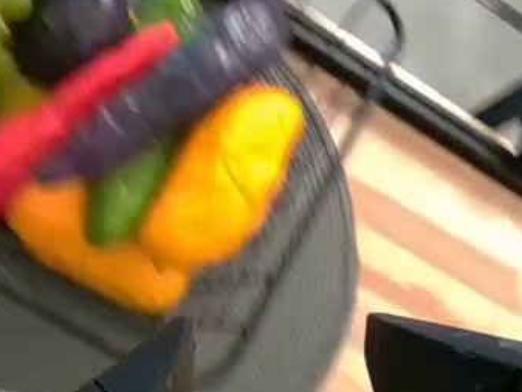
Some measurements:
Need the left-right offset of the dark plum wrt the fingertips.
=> 3.5 in left
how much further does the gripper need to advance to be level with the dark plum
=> 6.2 in
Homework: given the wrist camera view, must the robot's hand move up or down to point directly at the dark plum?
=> up
